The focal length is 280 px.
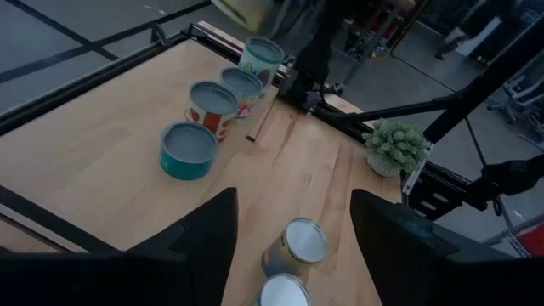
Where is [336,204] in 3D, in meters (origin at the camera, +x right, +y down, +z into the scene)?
(0.135, 0.105, 0.596)

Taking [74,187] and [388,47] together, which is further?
[388,47]

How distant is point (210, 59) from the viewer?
50.8 centimetres

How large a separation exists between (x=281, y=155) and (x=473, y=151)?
10.857ft

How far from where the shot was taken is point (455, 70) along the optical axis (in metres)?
4.596

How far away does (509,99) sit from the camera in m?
4.213

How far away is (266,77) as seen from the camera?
43.3 cm

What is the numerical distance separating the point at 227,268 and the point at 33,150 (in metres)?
0.291

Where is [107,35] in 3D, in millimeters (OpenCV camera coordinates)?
(-1282, -930, 2101)

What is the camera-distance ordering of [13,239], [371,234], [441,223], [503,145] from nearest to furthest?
[371,234] → [13,239] → [441,223] → [503,145]

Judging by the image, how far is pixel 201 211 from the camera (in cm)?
8.1

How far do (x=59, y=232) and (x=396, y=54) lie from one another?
4.688 m

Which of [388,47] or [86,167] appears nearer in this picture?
[86,167]

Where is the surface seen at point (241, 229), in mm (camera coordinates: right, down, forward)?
(-55, 125, 470)

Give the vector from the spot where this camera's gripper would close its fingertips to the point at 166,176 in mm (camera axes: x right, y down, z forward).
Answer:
(-132, 4, 201)

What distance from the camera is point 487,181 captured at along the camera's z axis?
76.1cm

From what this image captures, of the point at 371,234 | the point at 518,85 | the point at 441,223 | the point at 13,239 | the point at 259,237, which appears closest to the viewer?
the point at 371,234

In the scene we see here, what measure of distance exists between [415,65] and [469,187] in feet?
12.628

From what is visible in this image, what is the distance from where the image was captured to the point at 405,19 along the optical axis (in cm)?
362.9

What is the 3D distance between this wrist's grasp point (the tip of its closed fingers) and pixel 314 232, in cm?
32.2

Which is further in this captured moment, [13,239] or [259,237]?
[259,237]

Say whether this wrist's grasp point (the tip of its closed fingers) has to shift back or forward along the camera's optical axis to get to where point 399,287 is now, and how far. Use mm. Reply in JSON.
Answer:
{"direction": "back", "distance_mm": 35}

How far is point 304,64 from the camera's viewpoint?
2.421ft

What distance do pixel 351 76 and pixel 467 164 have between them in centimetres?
150.8

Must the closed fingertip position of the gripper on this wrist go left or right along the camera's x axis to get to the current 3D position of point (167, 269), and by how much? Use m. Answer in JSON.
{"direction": "left", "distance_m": 0.029}

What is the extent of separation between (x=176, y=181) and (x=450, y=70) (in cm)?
535.2

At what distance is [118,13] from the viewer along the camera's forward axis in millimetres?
2369
